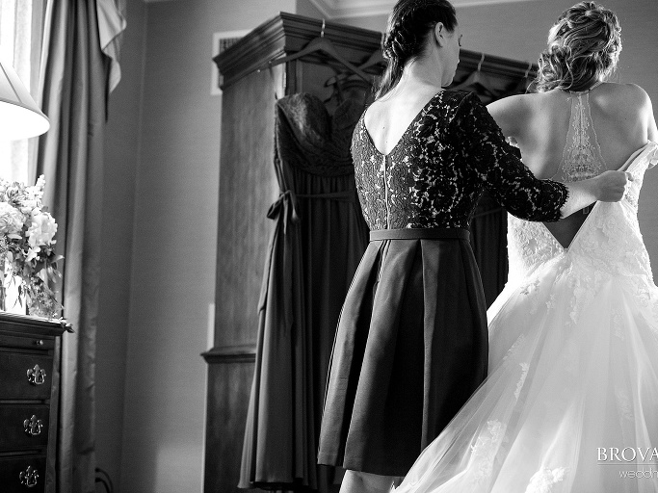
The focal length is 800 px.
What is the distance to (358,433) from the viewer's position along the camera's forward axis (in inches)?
62.1

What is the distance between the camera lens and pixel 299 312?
3316 millimetres

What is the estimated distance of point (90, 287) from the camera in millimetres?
3725

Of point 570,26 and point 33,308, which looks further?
point 33,308

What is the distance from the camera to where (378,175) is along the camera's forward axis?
176cm

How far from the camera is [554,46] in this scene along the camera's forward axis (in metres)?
1.89

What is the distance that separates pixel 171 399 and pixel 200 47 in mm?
2029

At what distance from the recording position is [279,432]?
3.18m

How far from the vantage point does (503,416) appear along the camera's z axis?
1.52 metres

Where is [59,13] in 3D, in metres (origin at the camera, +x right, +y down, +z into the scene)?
(-1.27, -1.10, 3.77)

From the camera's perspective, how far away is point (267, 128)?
375 cm

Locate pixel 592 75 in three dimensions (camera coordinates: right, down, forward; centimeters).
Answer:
(62, -40, 187)

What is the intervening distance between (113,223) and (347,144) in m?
1.52

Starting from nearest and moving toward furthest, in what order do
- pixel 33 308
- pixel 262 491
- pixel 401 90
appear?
1. pixel 401 90
2. pixel 33 308
3. pixel 262 491

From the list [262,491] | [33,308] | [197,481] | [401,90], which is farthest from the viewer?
[197,481]

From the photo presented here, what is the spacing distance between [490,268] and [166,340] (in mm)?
1836

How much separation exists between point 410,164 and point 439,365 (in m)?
0.42

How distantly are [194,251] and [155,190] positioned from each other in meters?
0.44

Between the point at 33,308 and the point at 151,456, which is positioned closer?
the point at 33,308

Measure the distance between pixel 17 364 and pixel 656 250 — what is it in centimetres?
335

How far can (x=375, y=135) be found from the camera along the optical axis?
70.5 inches

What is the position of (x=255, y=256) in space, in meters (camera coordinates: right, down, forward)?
(-0.34, 0.05, 3.73)
